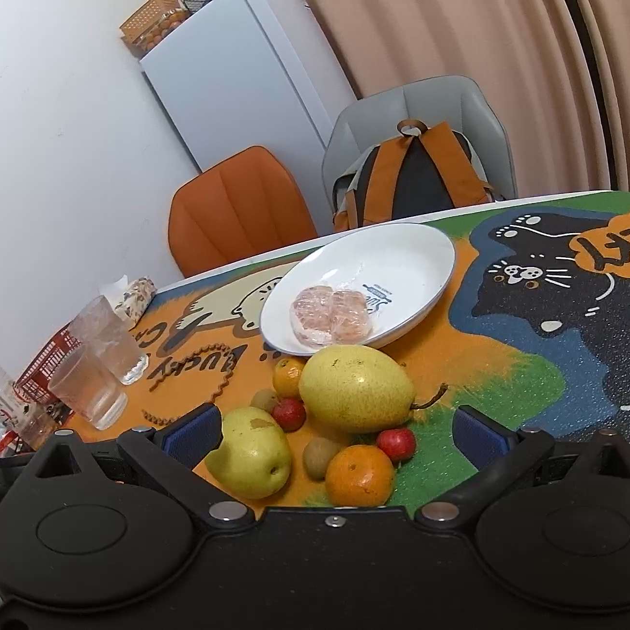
- In the image, should the small orange @ [361, 475] move up or down to reach the white plate @ [401, 265]?
- up
- Is the yellow fruit @ [353, 388] narrow enough to fit between the fingers when they open to 10 cm? Answer yes or no.
- yes
- Is the red basket @ [35, 381] at a smaller or larger distance from the camera than the small orange @ [361, 475]? Say closer or farther.
- farther
- camera-relative depth of the yellow fruit @ [353, 388] versus the white plate @ [401, 265]: farther or closer?
- closer
- The red basket @ [35, 381] is the destination. Which way should the yellow fruit @ [353, 388] be pushed: left or right?
- left
- left or right: which way does the small orange @ [361, 475] go to reach the red basket @ [35, 381]?
- left
